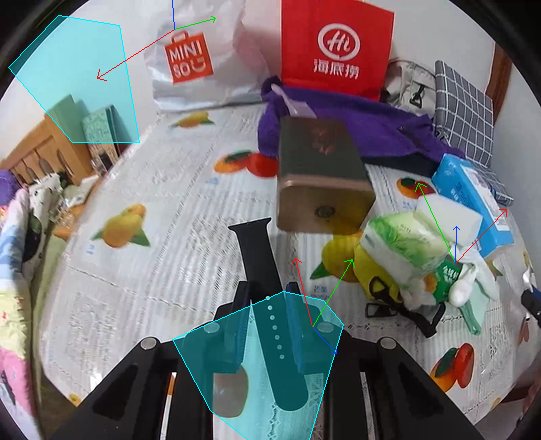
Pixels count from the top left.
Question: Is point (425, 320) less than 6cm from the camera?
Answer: Nope

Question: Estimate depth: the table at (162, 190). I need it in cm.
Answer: 23.0

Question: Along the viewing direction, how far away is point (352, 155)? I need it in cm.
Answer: 16.8

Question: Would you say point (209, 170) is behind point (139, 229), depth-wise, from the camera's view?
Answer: Yep

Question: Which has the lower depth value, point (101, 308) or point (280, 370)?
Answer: point (280, 370)

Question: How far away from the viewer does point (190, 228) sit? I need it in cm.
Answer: 19.8

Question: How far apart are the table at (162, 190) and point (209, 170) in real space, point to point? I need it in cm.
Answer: 6.4

